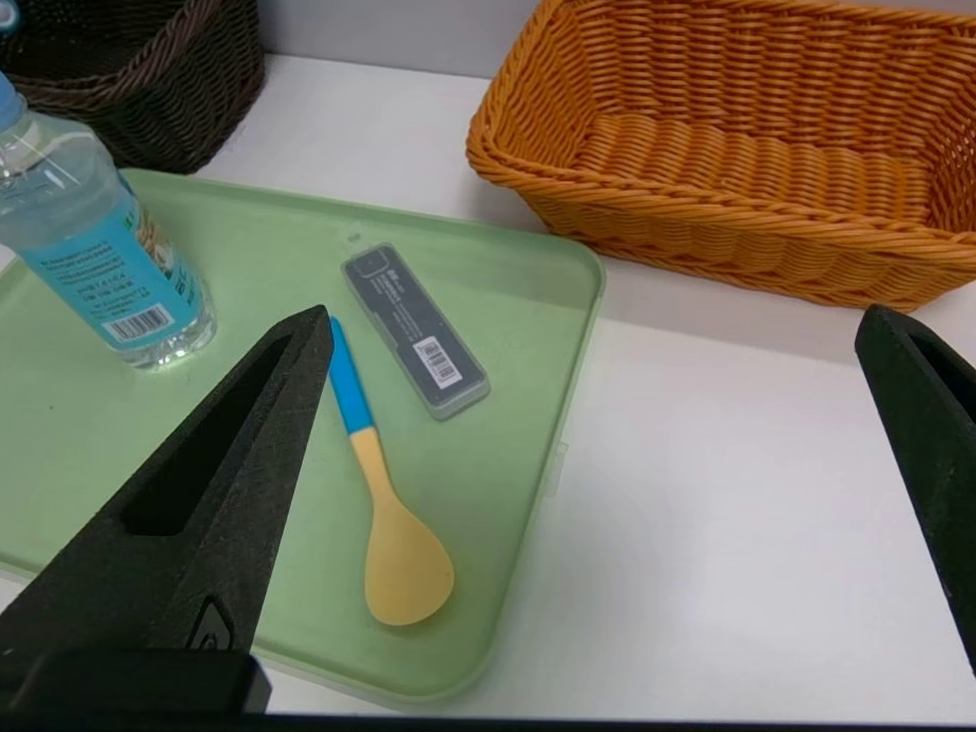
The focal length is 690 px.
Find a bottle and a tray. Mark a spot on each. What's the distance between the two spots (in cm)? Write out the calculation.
Bottle: pixel (51, 203), depth ≈ 30.4 cm
Tray: pixel (23, 422), depth ≈ 38.6 cm
Offset in the image plane ≈ 12.9 cm
Depth offset = 38.6 − 30.4 = 8.2 cm
Total distance = √(offset in the image plane² + depth offset²) = √(12.9² + 8.2²) = 15.3 cm
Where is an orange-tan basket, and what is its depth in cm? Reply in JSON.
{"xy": [797, 148], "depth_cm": 45.5}
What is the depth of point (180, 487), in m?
0.08
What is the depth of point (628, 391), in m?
0.37
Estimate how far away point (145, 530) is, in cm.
7.7
